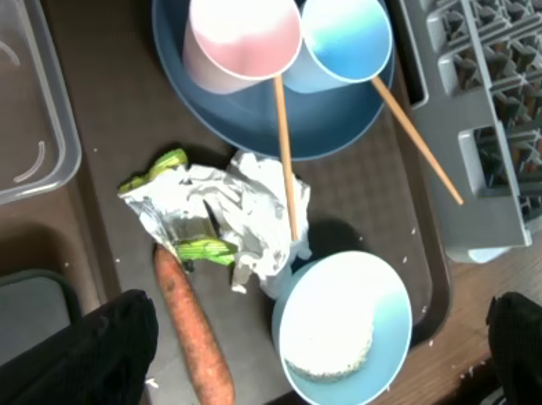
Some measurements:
The approach-axis offset between the TCP and the light-blue cup at (344,55) is 29.7 cm.
The planar move that aligns the end effector with the carrot is 8.2 cm to the left and 19.9 cm down.
Measured along the approach axis, the fingertips are short of the carrot by 14.8 cm.
In the gripper frame, the vertical correction needed to align with the pink cup at (243,40) is 0.7 cm up.
Aligning the TCP with the light-blue cup at (344,55) requires a shift to the right.
